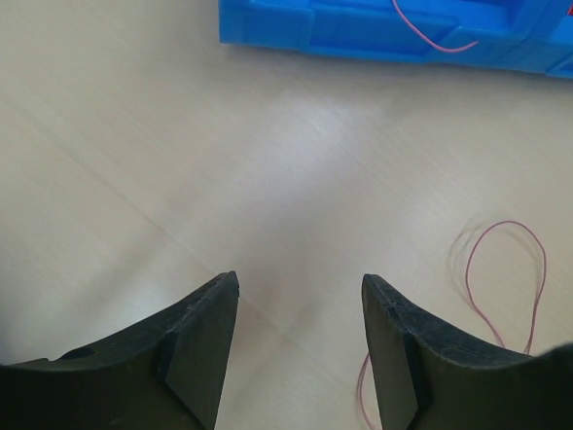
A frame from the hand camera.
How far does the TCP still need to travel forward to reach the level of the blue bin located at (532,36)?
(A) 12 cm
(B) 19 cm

(A) 12 cm

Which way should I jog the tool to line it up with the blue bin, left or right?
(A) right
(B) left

(A) right

